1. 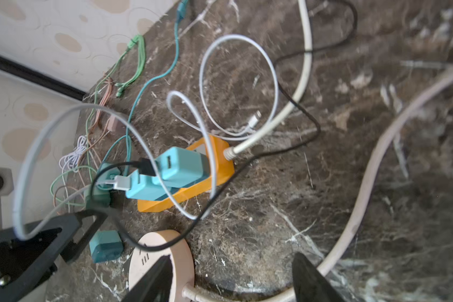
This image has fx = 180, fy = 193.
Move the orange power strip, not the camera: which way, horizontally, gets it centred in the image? right
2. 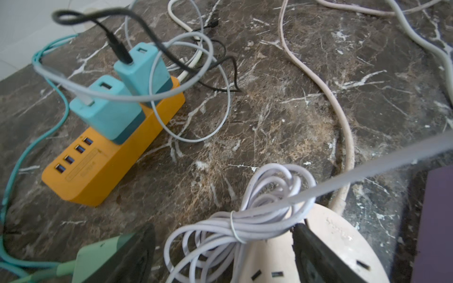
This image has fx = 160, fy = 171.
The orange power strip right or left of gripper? left
